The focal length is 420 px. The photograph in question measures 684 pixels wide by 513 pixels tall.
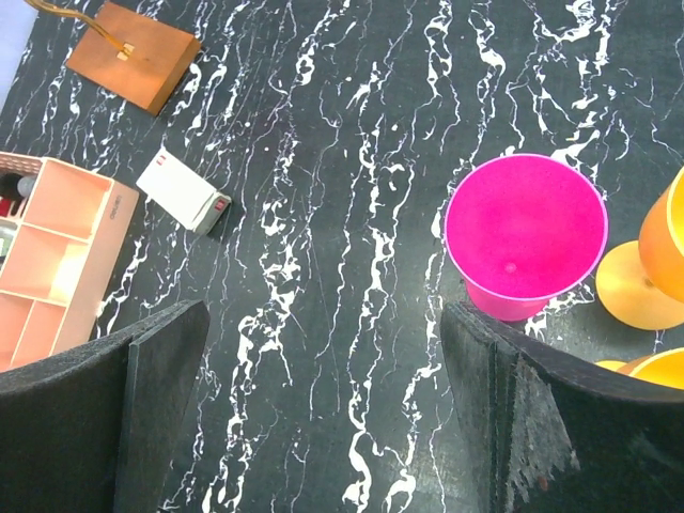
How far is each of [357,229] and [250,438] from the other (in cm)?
23.9

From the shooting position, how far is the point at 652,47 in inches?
15.10

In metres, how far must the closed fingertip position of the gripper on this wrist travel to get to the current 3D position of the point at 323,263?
0.293

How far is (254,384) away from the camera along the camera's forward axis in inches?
17.13

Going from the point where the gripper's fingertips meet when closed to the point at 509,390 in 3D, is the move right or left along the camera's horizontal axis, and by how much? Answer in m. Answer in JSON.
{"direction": "right", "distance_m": 0.045}

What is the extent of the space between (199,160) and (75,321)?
0.245 m

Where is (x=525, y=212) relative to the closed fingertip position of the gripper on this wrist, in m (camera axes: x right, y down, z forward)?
(0.131, -0.049, 0.133)

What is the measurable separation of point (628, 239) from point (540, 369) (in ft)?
1.120

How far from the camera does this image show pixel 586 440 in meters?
0.065

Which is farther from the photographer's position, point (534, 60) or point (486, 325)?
point (534, 60)

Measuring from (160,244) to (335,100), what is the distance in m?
0.274

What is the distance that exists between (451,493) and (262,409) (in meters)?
0.194

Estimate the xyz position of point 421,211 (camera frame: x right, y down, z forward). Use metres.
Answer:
(0.079, -0.049, 0.420)

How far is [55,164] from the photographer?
0.497 m

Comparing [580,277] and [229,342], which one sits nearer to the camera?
[580,277]

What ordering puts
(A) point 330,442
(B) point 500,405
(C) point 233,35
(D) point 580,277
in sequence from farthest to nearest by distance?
(C) point 233,35
(A) point 330,442
(D) point 580,277
(B) point 500,405

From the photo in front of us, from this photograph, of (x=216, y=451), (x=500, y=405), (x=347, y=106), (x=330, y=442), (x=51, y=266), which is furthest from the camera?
(x=51, y=266)

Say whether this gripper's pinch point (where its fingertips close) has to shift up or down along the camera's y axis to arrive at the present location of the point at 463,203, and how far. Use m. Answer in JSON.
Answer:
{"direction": "up", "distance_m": 0.051}

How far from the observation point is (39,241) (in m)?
0.499

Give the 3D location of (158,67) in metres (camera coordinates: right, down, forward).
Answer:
(-0.251, -0.263, 0.568)

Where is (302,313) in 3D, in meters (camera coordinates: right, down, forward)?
(-0.041, 0.055, 0.436)

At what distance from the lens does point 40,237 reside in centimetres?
49.8

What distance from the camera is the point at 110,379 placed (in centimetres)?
8.8

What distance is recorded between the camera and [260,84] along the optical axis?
20.79 inches

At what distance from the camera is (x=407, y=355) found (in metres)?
0.392

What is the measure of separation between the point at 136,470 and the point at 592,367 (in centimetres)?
10.6
